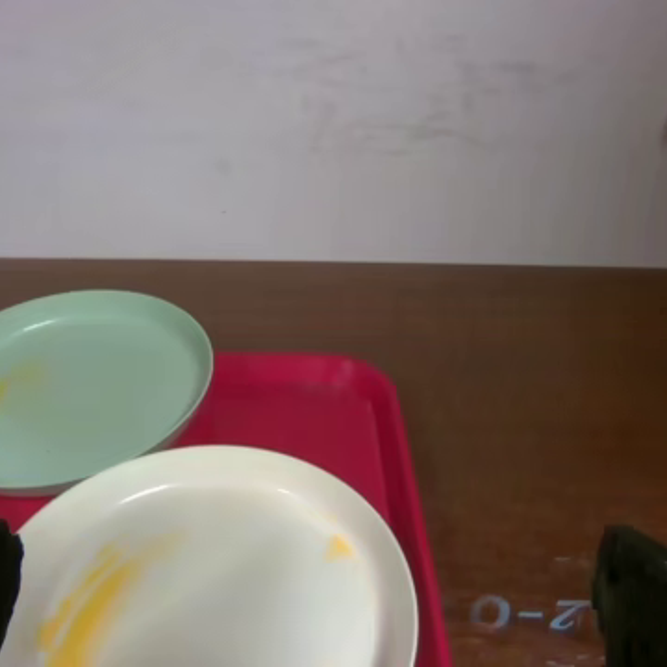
The lateral offset of the white plate near 215,562 from the gripper fingertips is 0.043 meters to the left.
To be level with the tray near 304,406, the gripper must still advance 0.275 meters.
The picture puts the white plate near 215,562 at a depth of 0.291 meters.
